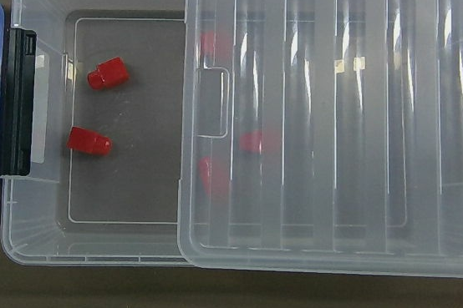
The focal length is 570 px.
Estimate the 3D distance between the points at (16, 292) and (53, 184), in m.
0.164
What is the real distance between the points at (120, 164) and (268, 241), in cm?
27.4
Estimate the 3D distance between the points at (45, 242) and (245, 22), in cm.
43.2
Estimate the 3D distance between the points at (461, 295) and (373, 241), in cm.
26.5
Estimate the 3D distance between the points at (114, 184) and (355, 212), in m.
0.351
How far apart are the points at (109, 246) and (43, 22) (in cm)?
35.4
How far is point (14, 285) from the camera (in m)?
0.831
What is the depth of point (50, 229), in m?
0.831
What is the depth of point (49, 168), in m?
0.846
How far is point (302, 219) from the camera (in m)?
0.667
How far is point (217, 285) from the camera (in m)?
0.832
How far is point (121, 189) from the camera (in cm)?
84.4
